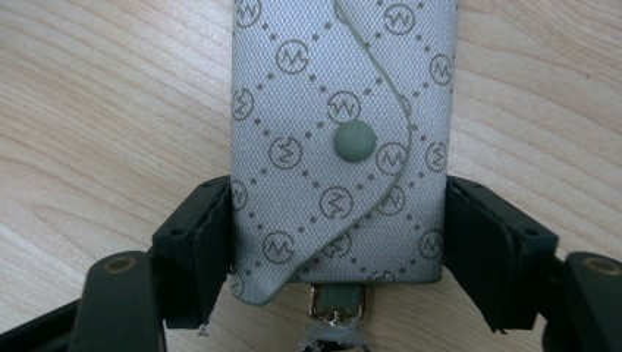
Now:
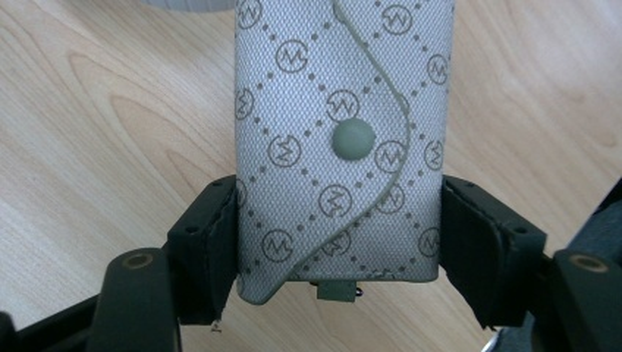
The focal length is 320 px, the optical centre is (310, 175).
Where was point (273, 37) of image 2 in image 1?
moved
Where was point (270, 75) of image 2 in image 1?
moved
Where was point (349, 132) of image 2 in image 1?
moved
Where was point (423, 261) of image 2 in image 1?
moved
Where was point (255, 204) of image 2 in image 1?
moved
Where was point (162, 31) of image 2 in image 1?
out of view
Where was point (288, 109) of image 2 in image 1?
moved
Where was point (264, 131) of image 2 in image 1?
moved
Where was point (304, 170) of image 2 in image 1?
moved
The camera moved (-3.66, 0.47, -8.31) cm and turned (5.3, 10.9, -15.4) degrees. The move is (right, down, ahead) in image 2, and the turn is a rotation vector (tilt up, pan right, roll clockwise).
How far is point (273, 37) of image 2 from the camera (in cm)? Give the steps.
Same point in image 1: it moved, so can't triangulate
Depth by eye ≈ 7.6 cm
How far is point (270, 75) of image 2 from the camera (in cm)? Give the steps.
Same point in image 1: it moved, so can't triangulate
Depth by eye ≈ 7.7 cm
